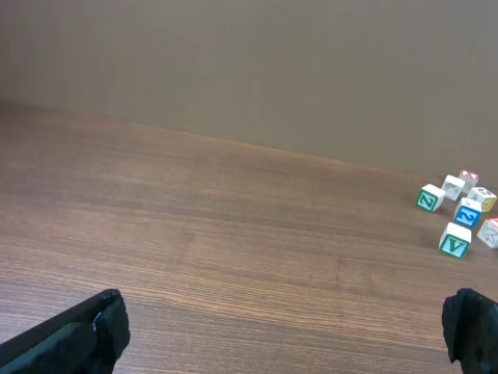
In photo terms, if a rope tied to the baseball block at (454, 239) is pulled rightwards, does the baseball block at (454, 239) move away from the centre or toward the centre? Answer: Away from the centre.
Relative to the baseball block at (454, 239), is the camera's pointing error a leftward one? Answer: Yes.
